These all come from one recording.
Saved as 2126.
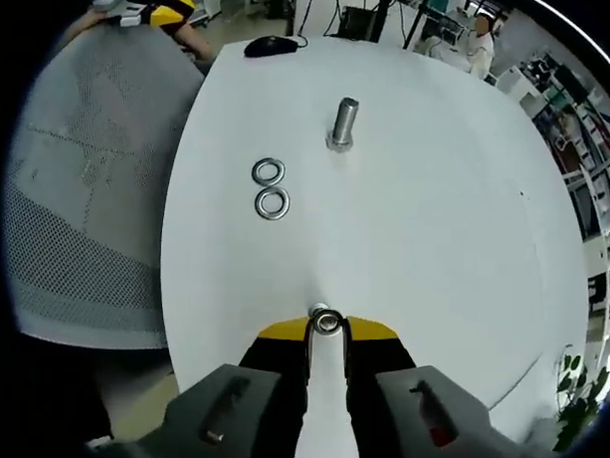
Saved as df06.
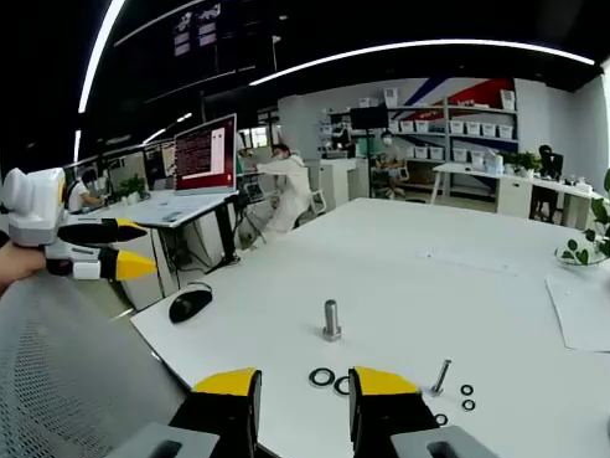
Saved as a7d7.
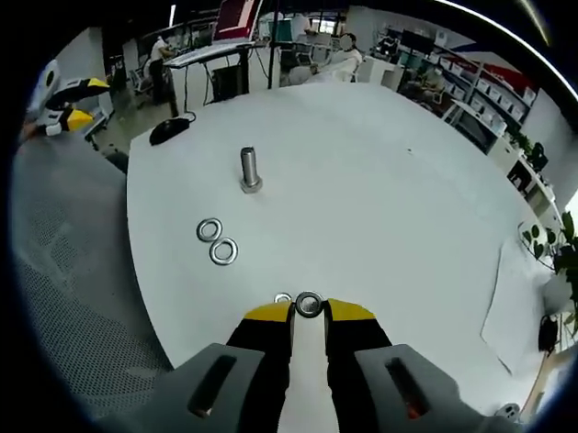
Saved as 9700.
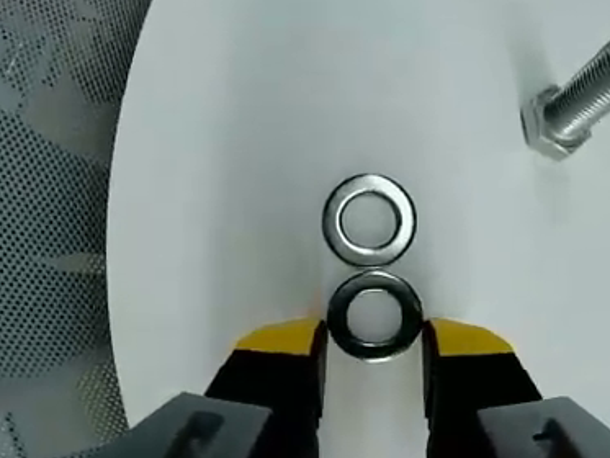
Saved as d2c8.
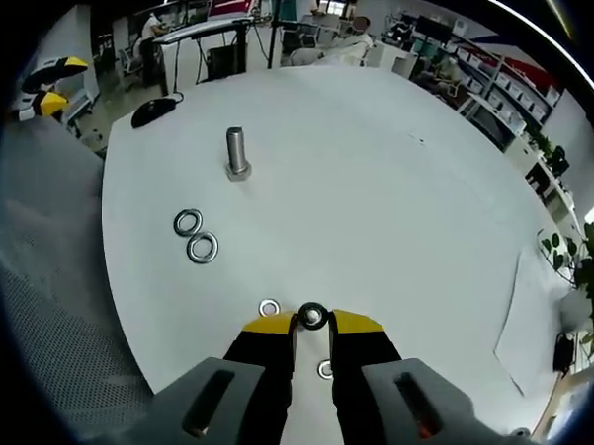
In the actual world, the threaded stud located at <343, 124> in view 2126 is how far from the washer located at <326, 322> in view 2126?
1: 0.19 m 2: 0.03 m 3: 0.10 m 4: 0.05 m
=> 1
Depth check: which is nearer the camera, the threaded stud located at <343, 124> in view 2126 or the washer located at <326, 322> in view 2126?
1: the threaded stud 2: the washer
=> 2
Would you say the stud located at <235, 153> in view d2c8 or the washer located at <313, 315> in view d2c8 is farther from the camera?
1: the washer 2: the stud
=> 2
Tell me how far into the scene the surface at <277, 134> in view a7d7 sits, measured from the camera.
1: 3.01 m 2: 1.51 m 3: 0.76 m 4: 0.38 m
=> 4
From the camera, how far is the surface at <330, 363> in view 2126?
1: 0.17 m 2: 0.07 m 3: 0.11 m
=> 1
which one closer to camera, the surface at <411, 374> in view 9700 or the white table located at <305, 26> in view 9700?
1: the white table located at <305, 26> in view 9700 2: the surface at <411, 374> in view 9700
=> 2
